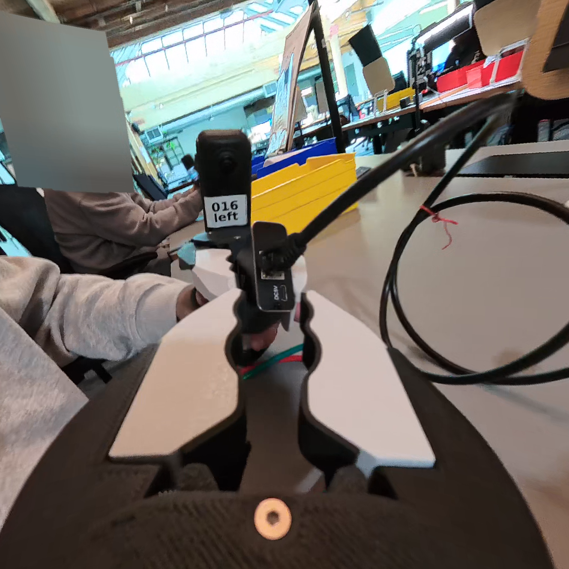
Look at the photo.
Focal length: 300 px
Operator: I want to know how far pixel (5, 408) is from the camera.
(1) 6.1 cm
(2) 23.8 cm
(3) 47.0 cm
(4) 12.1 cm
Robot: (2)
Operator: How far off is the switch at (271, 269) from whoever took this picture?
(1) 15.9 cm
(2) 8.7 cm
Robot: (1)
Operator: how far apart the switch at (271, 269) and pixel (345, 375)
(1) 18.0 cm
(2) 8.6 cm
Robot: (2)
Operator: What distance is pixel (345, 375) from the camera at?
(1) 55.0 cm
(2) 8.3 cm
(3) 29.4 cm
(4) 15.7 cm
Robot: (2)
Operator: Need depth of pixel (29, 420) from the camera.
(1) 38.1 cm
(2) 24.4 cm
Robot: (2)
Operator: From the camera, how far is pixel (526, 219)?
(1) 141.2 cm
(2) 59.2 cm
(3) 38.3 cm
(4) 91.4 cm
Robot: (3)
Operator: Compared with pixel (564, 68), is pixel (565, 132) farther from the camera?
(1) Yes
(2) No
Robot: (1)
